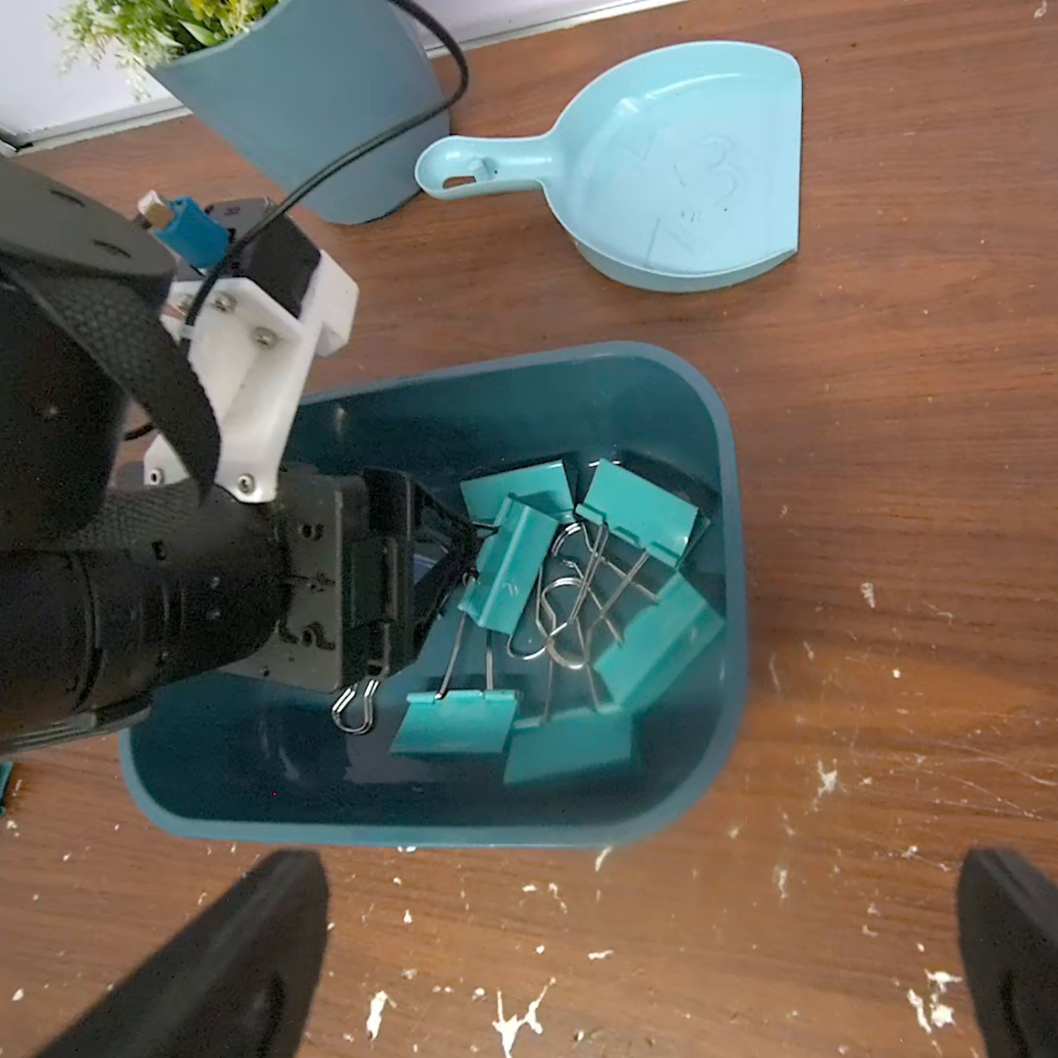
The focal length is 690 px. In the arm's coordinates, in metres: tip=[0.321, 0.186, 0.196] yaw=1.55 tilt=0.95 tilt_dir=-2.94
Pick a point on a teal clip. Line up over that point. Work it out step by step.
Teal clip: at (679, 622)
Spot straight below the gripper: (750, 875)
Offset right in the picture ≈ -0.019 m
Offset up in the picture ≈ 0.084 m
Picture right, in the arm's axes = (cos(yaw), sin(yaw)) = (cos(1.55), sin(1.55)) = (0.021, 1.000)
Picture up, in the arm's axes = (-sin(yaw), cos(yaw)) = (-1.000, 0.021)
Move = offset right * picture right + offset up * picture up = -0.019 * (0.021, 1.000) + 0.084 * (-1.000, 0.021) = (-0.084, -0.017) m
Target = tip + move = (0.321, 0.186) + (-0.084, -0.017) = (0.237, 0.169) m
Length of the move = sqrt((-0.084)^2 + (-0.017)^2) = 0.086 m
Lined up already (within 0.02 m)? 0.086 >= 0.02, so no
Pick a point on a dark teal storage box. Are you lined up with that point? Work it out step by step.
Dark teal storage box: at (237, 762)
Spot straight below the gripper: (750, 875)
Offset right in the picture ≈ -0.214 m
Offset up in the picture ≈ 0.038 m
Picture right, in the arm's axes = (cos(yaw), sin(yaw)) = (cos(1.55), sin(1.55)) = (0.021, 1.000)
Picture up, in the arm's axes = (-sin(yaw), cos(yaw)) = (-1.000, 0.021)
Move = offset right * picture right + offset up * picture up = -0.214 * (0.021, 1.000) + 0.038 * (-1.000, 0.021) = (-0.042, -0.213) m
Target = tip + move = (0.321, 0.186) + (-0.042, -0.213) = (0.279, -0.027) m
Length of the move = sqrt((-0.042)^2 + (-0.213)^2) = 0.217 m
Lined up (within 0.02 m)? 0.217 >= 0.02, so no
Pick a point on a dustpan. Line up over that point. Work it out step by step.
Dustpan: at (666, 159)
Spot straight below the gripper: (750, 875)
Offset right in the picture ≈ -0.016 m
Offset up in the picture ≈ 0.329 m
Picture right, in the arm's axes = (cos(yaw), sin(yaw)) = (cos(1.55), sin(1.55)) = (0.021, 1.000)
Picture up, in the arm's axes = (-sin(yaw), cos(yaw)) = (-1.000, 0.021)
Move = offset right * picture right + offset up * picture up = -0.016 * (0.021, 1.000) + 0.329 * (-1.000, 0.021) = (-0.329, -0.009) m
Target = tip + move = (0.321, 0.186) + (-0.329, -0.009) = (-0.008, 0.177) m
Length of the move = sqrt((-0.329)^2 + (-0.009)^2) = 0.329 m
Lined up already (within 0.02 m)? 0.329 >= 0.02, so no
